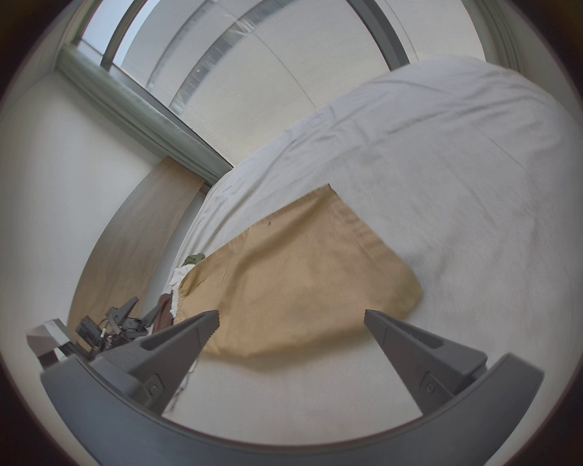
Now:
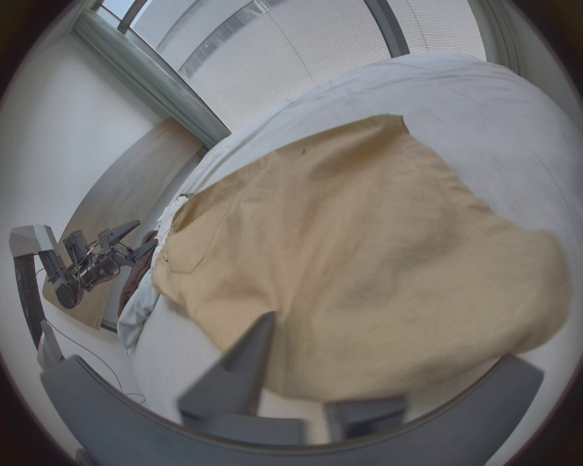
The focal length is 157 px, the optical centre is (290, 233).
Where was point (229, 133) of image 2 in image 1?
[229, 167]
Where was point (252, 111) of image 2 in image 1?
[250, 142]
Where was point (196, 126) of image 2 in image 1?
[195, 164]
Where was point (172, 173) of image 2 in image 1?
[177, 217]
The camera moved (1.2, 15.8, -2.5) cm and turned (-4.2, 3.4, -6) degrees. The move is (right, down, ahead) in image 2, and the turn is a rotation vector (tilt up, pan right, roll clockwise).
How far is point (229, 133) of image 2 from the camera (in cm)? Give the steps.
Same point in image 1: (229, 167)
Lens distortion: too large to triangulate
Depth by eye ≈ 108.9 cm
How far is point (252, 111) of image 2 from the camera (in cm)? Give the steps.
Same point in image 1: (250, 142)
Lens distortion: too large to triangulate
Depth by eye ≈ 100.5 cm
